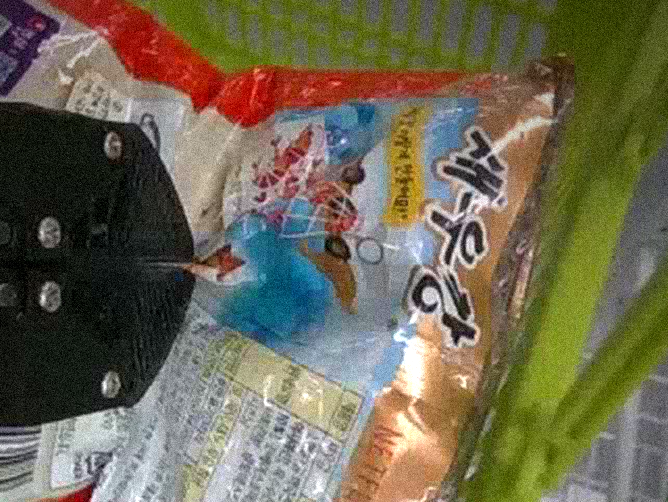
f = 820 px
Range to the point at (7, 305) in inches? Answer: 5.3
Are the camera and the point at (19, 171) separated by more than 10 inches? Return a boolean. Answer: False
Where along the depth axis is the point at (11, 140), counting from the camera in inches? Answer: 5.3
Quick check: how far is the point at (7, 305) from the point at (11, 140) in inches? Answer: 1.0
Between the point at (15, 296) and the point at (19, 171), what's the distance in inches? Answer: 0.8
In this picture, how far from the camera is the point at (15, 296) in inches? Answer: 5.4
